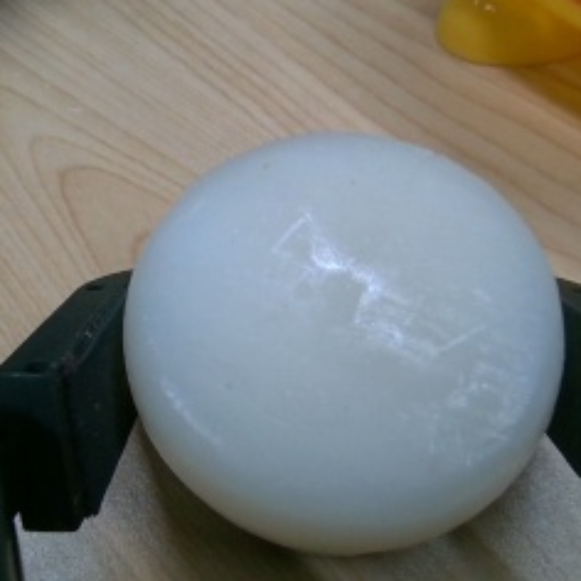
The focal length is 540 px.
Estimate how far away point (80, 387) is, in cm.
6.8
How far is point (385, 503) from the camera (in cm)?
6.2
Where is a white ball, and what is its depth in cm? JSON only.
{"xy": [345, 343], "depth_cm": 6.7}
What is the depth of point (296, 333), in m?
0.068
